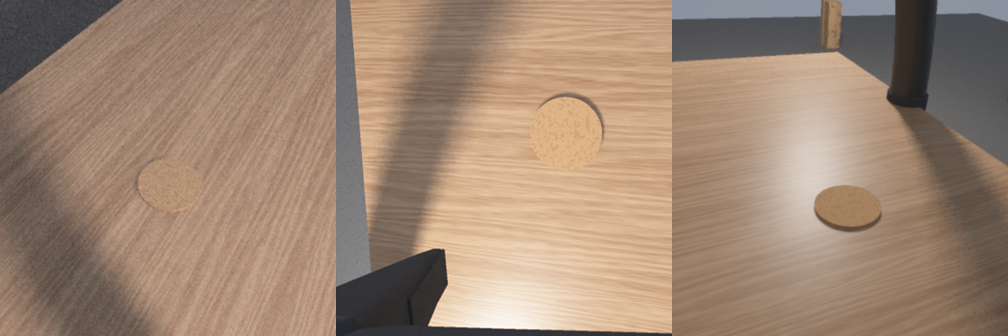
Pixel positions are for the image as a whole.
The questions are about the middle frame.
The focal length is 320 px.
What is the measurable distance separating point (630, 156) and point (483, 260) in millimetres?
247

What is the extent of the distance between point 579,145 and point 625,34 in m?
0.13

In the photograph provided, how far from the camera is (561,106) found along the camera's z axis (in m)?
0.37

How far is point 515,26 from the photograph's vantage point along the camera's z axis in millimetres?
377

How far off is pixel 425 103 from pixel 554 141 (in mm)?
181

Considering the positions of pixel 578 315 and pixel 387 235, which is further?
pixel 387 235

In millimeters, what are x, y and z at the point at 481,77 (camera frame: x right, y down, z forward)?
(-26, -113, 404)

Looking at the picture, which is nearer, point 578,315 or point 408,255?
point 578,315

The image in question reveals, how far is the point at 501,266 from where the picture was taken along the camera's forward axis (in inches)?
17.52

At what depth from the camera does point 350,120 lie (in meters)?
1.36

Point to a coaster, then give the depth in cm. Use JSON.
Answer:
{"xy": [565, 133], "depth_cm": 37.5}

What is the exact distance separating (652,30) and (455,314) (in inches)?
18.23

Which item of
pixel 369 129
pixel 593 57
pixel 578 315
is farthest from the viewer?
pixel 369 129

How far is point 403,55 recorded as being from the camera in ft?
1.44

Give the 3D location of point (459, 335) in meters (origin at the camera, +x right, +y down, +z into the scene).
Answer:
(-0.008, 0.031, 0.061)

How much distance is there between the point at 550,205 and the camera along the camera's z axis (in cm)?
40.3

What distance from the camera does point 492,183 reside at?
1.399 feet

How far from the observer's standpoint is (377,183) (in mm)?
492
